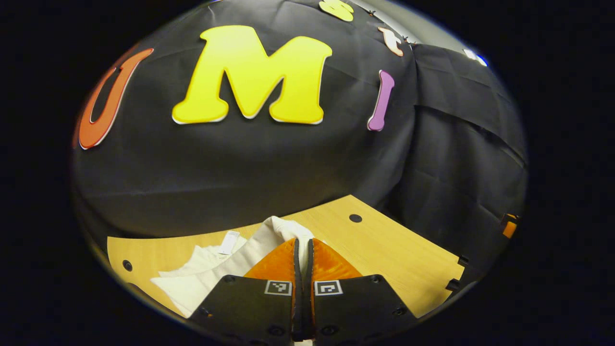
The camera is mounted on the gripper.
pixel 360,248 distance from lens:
39.0 centimeters
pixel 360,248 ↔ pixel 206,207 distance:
45.4 centimeters
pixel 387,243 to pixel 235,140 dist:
55.2 centimeters
